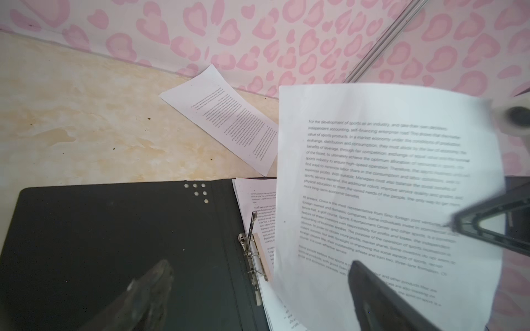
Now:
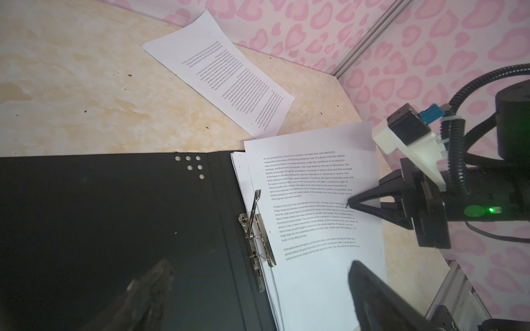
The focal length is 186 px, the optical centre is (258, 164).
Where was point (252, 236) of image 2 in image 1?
[250, 253]
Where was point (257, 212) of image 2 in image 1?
[255, 231]
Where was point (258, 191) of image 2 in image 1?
[255, 212]
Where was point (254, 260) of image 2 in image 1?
[252, 276]
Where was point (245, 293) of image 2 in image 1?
[243, 306]
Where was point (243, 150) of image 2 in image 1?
[242, 177]
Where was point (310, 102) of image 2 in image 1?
hidden
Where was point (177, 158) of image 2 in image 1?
[186, 185]
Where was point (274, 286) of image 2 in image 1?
[270, 300]
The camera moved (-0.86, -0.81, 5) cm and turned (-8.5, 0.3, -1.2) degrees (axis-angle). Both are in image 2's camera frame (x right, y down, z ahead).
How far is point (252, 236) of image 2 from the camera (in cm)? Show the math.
Same point in image 1: (250, 253)
Lens distortion: small, but non-square pixels can throw off triangulation
Depth ~ 26.5 cm
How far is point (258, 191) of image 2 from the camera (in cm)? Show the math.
Same point in image 1: (255, 212)
Lens distortion: small
Without the rotation = (255, 212) rotated by (8.5, -0.3, 1.2) degrees = (253, 183)
Disparity in y = 183 - 191 = -8 px, too small to triangulate
Depth ~ 25.6 cm
